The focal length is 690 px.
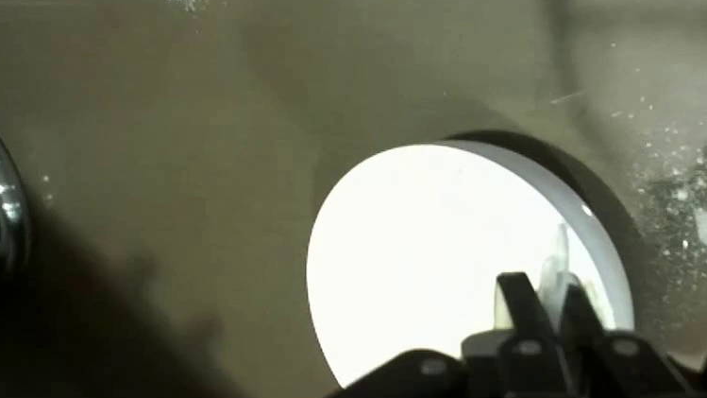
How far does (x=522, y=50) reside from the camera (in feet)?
1.077

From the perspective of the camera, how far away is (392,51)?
375 millimetres

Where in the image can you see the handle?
[559, 266]

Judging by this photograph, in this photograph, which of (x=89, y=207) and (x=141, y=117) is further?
(x=89, y=207)

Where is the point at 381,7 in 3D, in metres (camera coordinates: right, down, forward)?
(0.016, -0.100, 0.373)

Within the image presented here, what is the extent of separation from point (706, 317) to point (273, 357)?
305 millimetres

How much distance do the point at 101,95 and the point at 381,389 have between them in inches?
19.45

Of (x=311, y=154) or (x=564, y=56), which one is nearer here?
(x=564, y=56)

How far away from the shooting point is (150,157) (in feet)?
1.753

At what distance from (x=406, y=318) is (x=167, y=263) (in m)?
0.272

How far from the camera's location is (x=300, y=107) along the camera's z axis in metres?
0.427

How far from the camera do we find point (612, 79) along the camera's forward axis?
305mm

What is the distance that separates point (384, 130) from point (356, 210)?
73mm

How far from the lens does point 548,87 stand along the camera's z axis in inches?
12.76

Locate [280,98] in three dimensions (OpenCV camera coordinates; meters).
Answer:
(-0.043, -0.061, 0.436)

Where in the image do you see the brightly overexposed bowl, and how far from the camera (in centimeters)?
[414, 245], 33.2 centimeters

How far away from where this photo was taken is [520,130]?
1.109 ft

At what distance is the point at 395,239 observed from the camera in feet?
1.100
